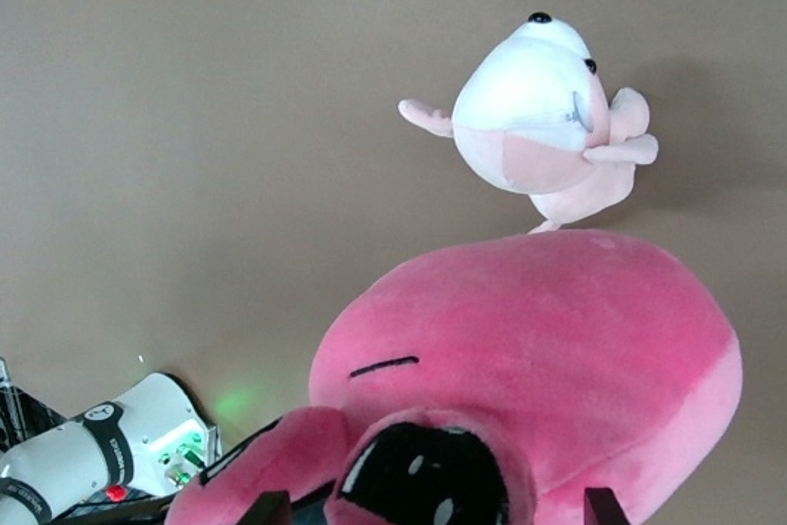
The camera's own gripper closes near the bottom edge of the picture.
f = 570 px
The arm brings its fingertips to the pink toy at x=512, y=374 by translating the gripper 2 cm right, 3 cm up and 2 cm forward.
